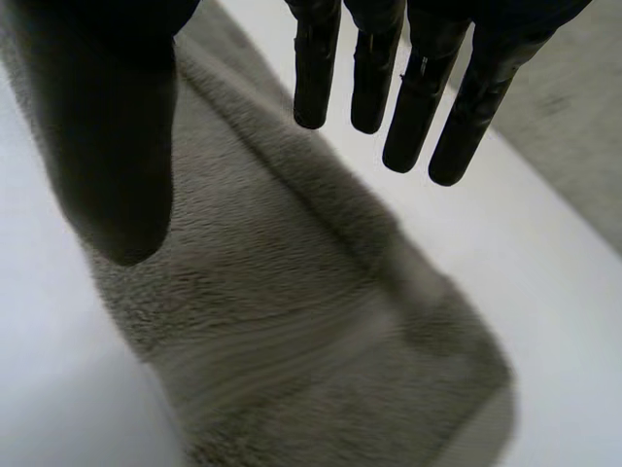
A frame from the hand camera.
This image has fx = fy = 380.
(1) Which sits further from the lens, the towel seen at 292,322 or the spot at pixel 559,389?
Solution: Of the two, the spot at pixel 559,389 and the towel seen at 292,322, the farther is the spot at pixel 559,389.
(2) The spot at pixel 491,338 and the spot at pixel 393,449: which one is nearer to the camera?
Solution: Looking at the spot at pixel 491,338 and the spot at pixel 393,449, the camera sits closer to the spot at pixel 393,449.
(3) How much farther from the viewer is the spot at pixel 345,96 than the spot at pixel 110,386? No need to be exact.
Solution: Measured from the camera, the spot at pixel 345,96 sits behind the spot at pixel 110,386 by 10 in.
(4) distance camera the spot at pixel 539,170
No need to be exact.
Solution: The distance from the camera to the spot at pixel 539,170 is 21 in.
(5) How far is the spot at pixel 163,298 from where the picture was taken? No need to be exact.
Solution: The z-distance from the camera to the spot at pixel 163,298 is 7 in.
